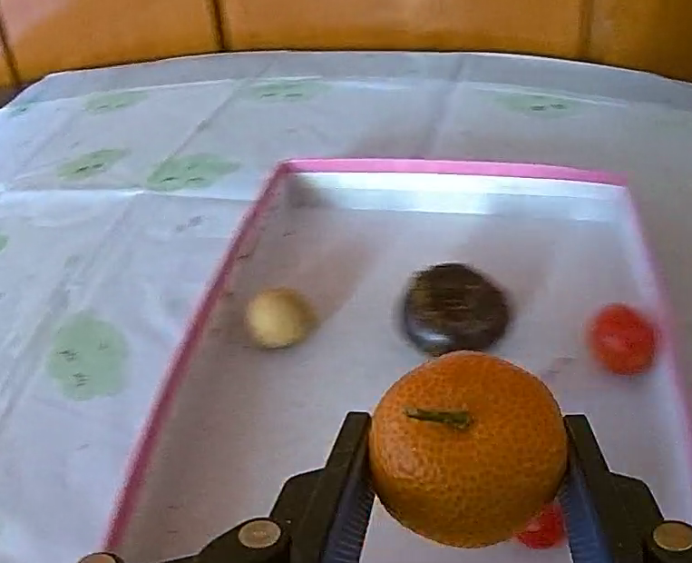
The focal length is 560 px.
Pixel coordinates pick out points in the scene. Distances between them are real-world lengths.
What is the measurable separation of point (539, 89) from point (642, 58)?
0.138 metres

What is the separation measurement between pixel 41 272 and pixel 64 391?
0.111m

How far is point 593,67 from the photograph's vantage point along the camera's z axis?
434mm

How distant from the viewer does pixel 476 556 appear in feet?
0.553

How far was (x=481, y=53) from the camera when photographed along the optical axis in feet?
1.546

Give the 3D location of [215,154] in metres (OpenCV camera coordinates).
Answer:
(-0.096, -0.089, 0.386)

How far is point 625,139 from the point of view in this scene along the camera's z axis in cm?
34.6

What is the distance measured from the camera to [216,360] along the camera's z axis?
9.32 inches

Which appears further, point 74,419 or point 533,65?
point 533,65

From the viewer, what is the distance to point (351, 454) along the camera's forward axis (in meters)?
0.101

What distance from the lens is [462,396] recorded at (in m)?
0.098

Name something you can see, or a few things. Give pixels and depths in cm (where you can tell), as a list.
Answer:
- pink tray [659, 302]: 20.0 cm
- tangerine [469, 448]: 9.2 cm
- cherry tomato [541, 527]

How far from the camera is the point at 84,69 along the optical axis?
2.122ft

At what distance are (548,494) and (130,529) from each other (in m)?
0.144

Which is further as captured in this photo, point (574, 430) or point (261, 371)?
point (261, 371)

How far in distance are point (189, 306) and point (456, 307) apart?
0.463ft

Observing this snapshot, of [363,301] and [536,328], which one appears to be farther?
[363,301]

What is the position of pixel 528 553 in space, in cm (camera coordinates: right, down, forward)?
(5.8, 9.3, 16.6)
